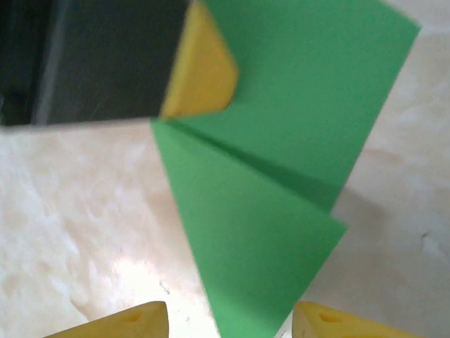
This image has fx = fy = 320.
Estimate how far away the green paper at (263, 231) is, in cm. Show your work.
Real span: about 6.5 cm
Edge pixels: (194, 255), (323, 212)
Span in the image = sqrt((323 - 194)^2 + (255 - 212)^2) = 136 px
Depth = focal length * real span / span in the image = 320 * 6.5 / 136 = 15.3 cm
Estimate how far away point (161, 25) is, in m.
0.088
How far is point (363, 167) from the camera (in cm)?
15.2
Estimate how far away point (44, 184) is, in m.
0.204
